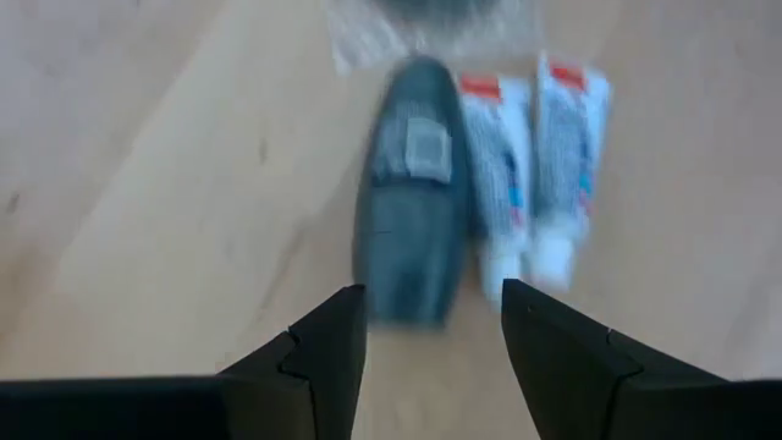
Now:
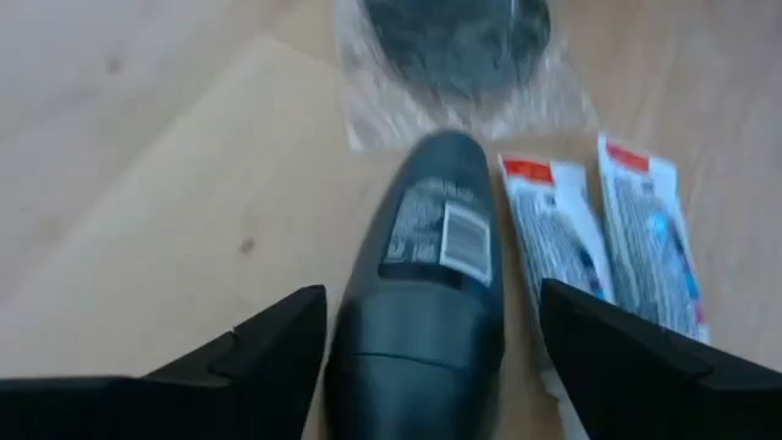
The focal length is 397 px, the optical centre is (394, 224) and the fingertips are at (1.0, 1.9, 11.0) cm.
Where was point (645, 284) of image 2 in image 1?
[553, 184]
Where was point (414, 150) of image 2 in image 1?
[395, 77]
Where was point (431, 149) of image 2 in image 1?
[409, 76]
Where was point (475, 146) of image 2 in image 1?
[444, 71]
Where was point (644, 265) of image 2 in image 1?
[556, 169]
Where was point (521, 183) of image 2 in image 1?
[473, 100]
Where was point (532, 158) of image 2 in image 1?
[484, 75]
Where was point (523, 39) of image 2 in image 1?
out of view
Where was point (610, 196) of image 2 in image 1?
[543, 110]
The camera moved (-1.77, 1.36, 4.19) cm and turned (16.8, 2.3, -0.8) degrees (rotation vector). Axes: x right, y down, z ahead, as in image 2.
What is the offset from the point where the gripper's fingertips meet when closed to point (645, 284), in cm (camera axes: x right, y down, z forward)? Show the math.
Same point in image 1: (553, 184)
Lens distortion: small
Corrected for the turn = (553, 184) rotated by (-16.8, -2.3, 0.8) degrees = (537, 303)
Shift in x = 537 - 645 = -108 px
Pixels from centre = 537 - 394 = 143 px
Depth = (focal length × move right - pixels from centre × move ahead) / shift = (397 × (-1.77) - 143 × 4.19) / (-108) = (-702.69 - 599.17) / (-108) = -1301.86 / (-108) = 12.1 cm
Right of the camera = (x - centre x) × depth / focal length = (645 - 394) × 12.1 / 397 = 7.7 cm
Down from the camera = (y - centre y) × depth / focal length = (284 - 224) × 12.1 / 397 = 1.8 cm
From the fingertips = (right, down, depth) - fingertips = (7.7, 1.8, 12.1) - (1.0, 1.9, 11.0) = (6.7, -0.1, 1.1) cm
Between the fingers? no
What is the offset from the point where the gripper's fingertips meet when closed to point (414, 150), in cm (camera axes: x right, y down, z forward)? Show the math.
Same point in image 1: (395, 77)
Lens distortion: small
Corrected for the turn = (395, 77) rotated by (-16.8, -2.3, 0.8) degrees = (381, 199)
Shift in y = 199 - 150 = 49 px
Pixels from centre = 199 - 224 = -25 px
Depth = (focal length × move down - pixels from centre × move ahead) / shift = (397 × 1.36 - (-25) × 4.19) / 49 = (539.92 - (-104.75)) / 49 = 644.67 / 49 = 13.2 cm
Right of the camera = (x - centre x) × depth / focal length = (414 - 394) × 13.2 / 397 = 0.7 cm
Down from the camera = (y - centre y) × depth / focal length = (150 - 224) × 13.2 / 397 = -2.5 cm
From the fingertips = (right, down, depth) - fingertips = (0.7, -2.5, 13.2) - (1.0, 1.9, 11.0) = (-0.3, -4.4, 2.2) cm
Between the fingers? no
